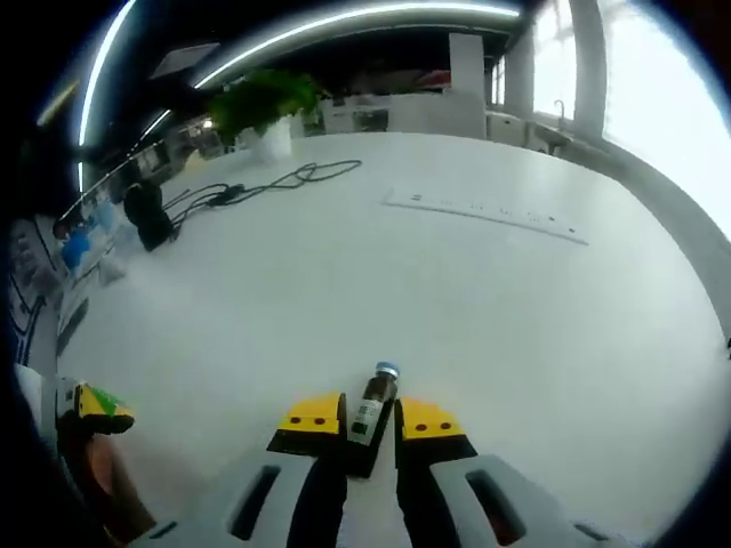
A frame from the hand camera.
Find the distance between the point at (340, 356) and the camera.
15.7 centimeters
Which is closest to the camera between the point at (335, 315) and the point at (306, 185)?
the point at (335, 315)
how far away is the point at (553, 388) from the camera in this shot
12.0 centimeters
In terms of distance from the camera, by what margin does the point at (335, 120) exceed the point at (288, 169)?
265.4 centimeters
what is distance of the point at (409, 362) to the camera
15.0 centimeters
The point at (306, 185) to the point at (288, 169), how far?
15.8 centimeters
